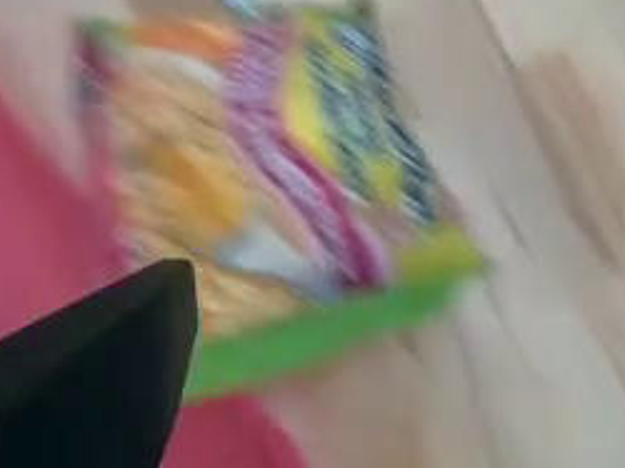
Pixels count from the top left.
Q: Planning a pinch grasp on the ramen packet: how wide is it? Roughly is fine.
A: Roughly 99 millimetres.
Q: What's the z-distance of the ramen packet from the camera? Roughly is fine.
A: It's roughly 242 millimetres from the lens.
